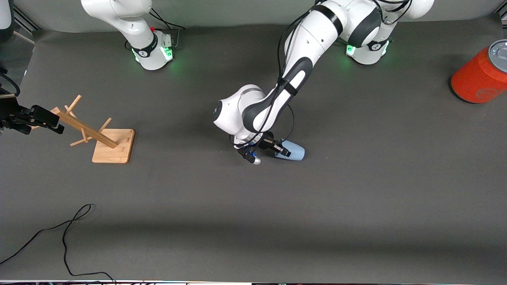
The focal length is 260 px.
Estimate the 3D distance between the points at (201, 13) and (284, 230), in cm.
109.3
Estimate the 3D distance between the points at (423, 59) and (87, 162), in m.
1.60
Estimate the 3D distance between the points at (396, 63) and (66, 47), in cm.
166.2
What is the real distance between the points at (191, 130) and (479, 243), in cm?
118.8
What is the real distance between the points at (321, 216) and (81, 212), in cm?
95.2
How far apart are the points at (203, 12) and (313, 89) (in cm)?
66.6
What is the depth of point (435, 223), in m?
0.96
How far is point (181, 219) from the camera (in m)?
1.01
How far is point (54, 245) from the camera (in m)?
1.00
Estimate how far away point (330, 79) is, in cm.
120.5
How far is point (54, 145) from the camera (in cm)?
115.2
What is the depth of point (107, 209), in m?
1.03
